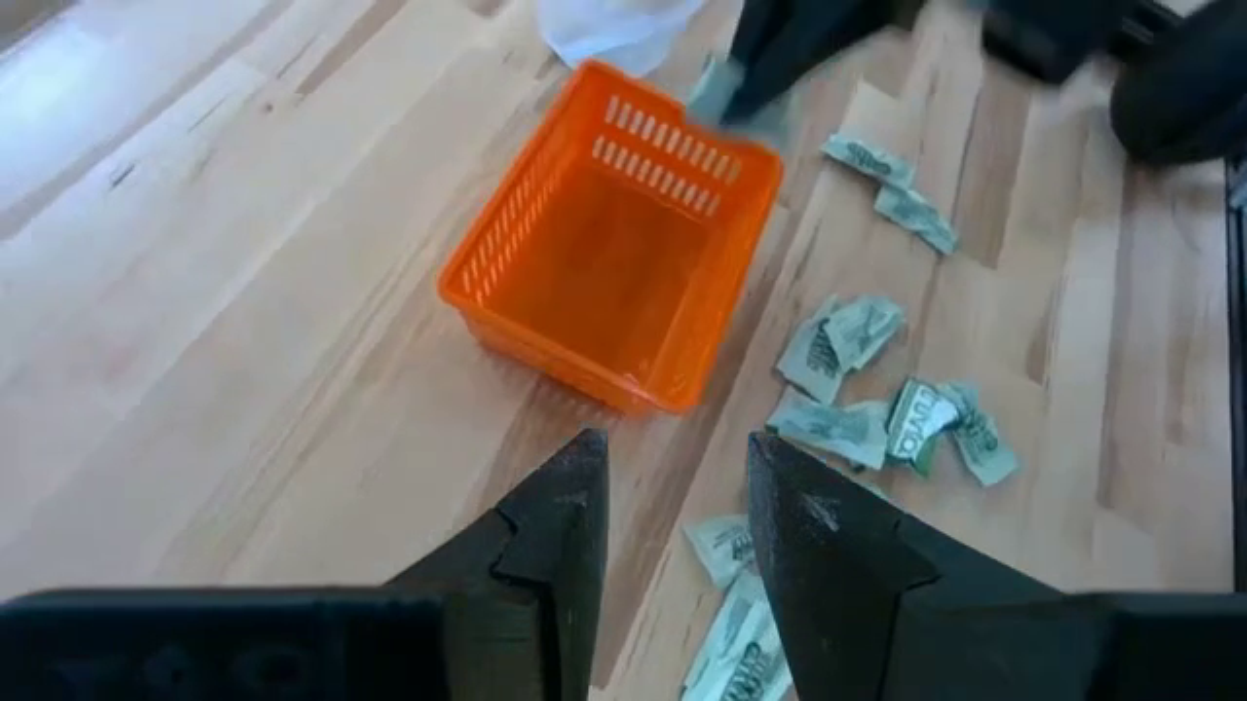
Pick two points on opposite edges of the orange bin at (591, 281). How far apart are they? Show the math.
Physical size ≈ 11.1 cm
Edge pixels: (502, 183), (737, 297)
Size in the image = √((737 − 502)² + (297 − 183)²) = 261 px
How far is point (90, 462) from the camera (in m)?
0.239
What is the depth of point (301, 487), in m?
0.254
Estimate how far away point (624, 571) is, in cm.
27.3
